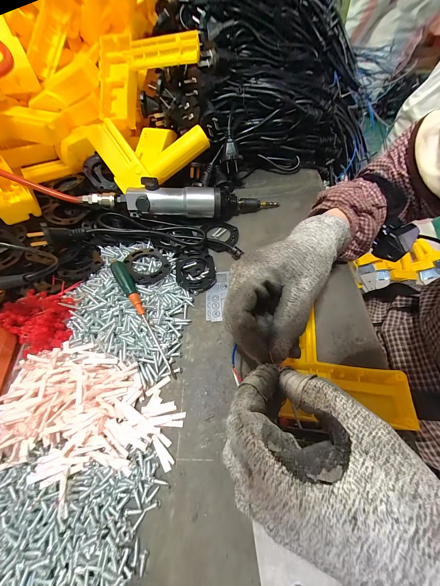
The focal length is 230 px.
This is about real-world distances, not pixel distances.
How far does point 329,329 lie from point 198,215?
228 millimetres

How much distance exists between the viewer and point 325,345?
235 millimetres

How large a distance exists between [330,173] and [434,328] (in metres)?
0.294

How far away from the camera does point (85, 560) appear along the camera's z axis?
6.51 inches

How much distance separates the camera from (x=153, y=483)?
190 mm

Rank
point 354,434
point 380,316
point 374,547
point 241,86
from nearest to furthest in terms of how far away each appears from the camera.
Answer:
1. point 374,547
2. point 354,434
3. point 241,86
4. point 380,316

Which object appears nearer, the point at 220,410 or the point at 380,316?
the point at 220,410

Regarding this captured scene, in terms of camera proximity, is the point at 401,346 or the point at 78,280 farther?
the point at 401,346

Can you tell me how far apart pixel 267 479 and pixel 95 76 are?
0.490m

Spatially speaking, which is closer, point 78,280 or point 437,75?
point 78,280

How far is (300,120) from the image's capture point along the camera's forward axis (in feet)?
1.133

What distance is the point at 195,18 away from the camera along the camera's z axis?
338 mm

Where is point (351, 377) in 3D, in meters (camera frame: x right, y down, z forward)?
(0.120, 0.077, 0.206)

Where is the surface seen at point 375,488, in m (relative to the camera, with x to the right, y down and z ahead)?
(0.067, 0.084, 0.097)

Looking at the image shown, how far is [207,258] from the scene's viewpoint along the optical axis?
30.0 centimetres

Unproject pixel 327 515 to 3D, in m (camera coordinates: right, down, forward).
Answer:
(0.044, 0.091, 0.093)

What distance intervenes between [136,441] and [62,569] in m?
0.089

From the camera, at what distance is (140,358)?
24.1 cm

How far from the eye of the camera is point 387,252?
0.913 feet

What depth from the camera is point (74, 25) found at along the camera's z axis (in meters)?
0.368

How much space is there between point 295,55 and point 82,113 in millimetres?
346

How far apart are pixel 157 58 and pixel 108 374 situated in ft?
1.409

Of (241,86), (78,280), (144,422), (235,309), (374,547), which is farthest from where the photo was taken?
(241,86)
